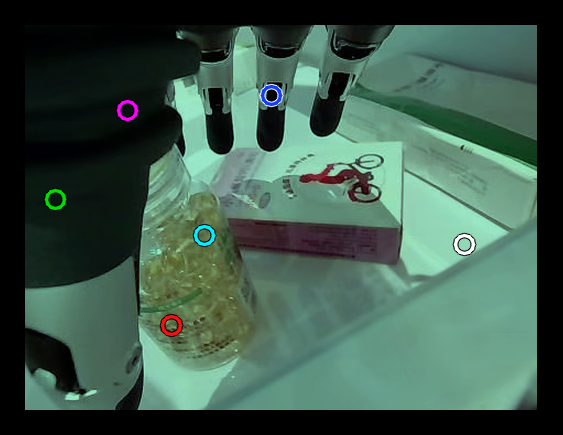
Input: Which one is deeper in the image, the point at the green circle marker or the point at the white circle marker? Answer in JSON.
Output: {"estimate": "point at the white circle marker"}
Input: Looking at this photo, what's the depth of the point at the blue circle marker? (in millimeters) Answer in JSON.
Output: {"estimate_mm": 124}
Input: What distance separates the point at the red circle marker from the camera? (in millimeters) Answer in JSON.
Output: {"estimate_mm": 137}
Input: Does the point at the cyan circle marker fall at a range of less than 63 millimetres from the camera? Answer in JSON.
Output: {"estimate": false}
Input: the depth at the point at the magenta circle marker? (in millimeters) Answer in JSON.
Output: {"estimate_mm": 48}
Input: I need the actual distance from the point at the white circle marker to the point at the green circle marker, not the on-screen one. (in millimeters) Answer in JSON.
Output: {"estimate_mm": 187}
